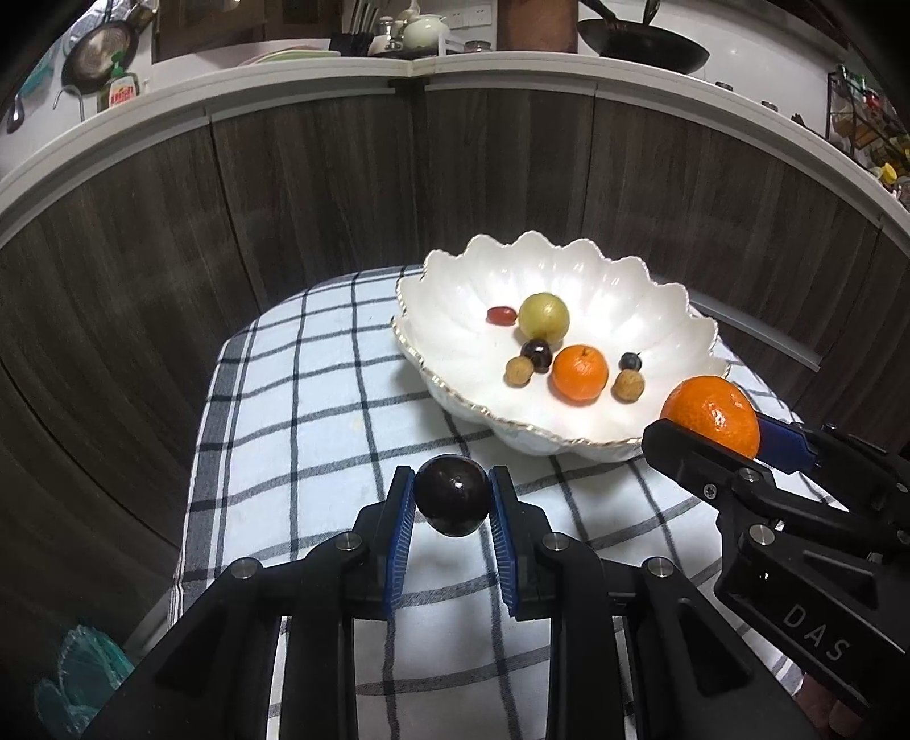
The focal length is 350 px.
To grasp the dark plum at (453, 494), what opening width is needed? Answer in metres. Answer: 0.025 meters
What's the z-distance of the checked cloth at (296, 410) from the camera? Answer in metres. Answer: 0.270 meters
